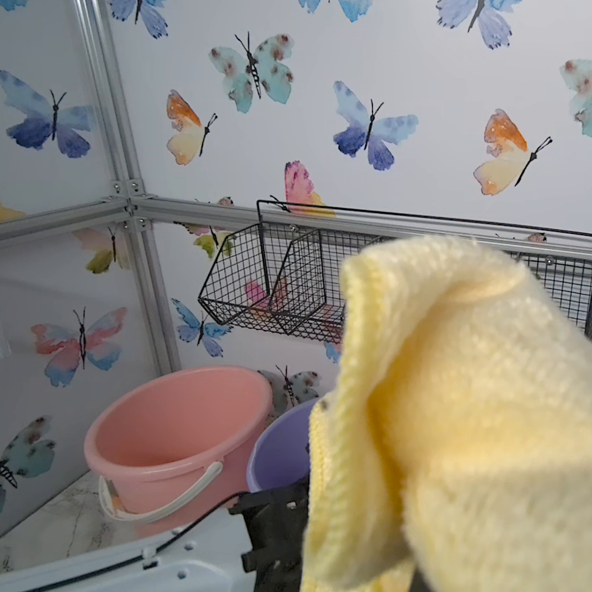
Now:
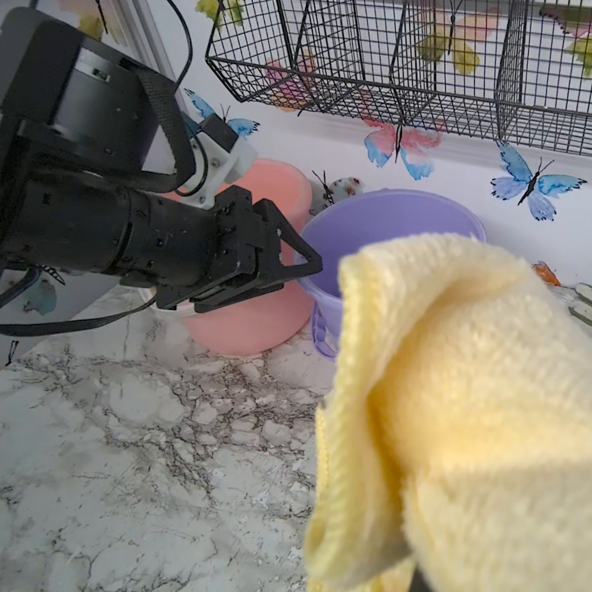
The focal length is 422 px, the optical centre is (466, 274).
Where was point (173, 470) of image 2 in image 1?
out of view
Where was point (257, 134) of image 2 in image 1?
[230, 335]
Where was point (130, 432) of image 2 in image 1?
out of view
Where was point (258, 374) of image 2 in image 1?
hidden
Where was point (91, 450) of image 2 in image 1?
out of view
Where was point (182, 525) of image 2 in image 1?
out of view
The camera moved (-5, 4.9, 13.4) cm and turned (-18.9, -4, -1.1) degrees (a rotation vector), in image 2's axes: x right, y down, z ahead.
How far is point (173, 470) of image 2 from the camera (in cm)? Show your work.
Match in image 1: out of view, so can't triangulate
Depth ≈ 44.7 cm
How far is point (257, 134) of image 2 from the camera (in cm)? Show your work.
Match in image 1: (230, 335)
Lens distortion: small, but non-square pixels can throw off triangulation
Depth ≈ 73.0 cm
